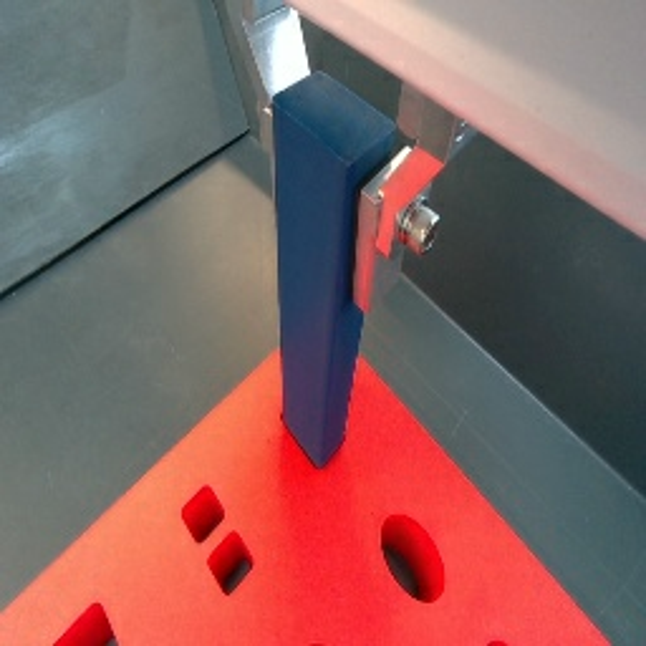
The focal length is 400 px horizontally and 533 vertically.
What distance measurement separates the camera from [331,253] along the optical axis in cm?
12.7

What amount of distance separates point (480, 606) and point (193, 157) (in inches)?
14.92

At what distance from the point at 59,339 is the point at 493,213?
1.127 feet

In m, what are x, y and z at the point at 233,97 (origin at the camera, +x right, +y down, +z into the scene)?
(-0.090, -0.185, 0.429)

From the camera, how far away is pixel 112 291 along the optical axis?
33.5cm

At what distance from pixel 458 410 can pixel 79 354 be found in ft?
0.97

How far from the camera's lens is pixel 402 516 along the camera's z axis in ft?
0.71

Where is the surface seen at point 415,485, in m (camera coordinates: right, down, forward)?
(0.056, 0.069, 0.222)

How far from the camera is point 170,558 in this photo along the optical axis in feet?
0.65

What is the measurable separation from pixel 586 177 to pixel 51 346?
353 mm

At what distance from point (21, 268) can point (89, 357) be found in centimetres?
9.3

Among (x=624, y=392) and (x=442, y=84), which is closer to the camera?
(x=442, y=84)

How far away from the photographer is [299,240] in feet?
0.45

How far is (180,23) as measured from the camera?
15.72 inches

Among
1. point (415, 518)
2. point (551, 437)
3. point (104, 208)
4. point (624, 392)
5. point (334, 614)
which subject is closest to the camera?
point (334, 614)

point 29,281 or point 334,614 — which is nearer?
point 334,614

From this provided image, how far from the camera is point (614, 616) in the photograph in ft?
0.79

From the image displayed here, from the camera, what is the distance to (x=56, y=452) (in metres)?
0.27

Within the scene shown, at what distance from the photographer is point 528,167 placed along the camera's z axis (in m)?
0.26

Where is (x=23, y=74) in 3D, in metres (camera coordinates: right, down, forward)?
(-0.248, -0.159, 0.332)

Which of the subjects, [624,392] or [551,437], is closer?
[624,392]

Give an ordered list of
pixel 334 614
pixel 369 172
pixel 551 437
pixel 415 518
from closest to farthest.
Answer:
pixel 369 172, pixel 334 614, pixel 415 518, pixel 551 437

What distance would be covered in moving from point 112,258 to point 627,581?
16.87 inches
